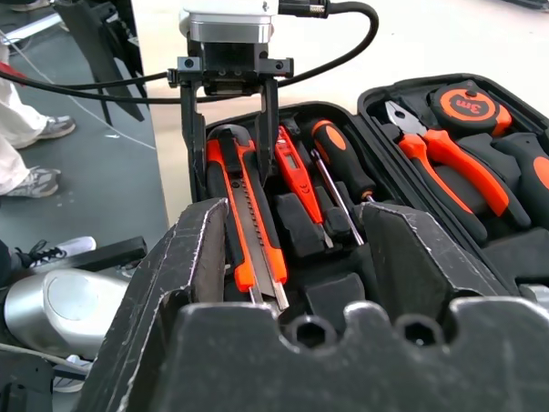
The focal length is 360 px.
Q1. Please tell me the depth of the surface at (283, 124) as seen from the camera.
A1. 308mm.

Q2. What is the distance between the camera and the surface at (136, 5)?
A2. 546mm.

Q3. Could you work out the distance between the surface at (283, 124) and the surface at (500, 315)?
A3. 263mm.

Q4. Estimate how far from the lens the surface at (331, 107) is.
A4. 314mm.

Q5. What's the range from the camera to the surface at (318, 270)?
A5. 234mm.

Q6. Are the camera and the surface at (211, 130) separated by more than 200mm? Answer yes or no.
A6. Yes.

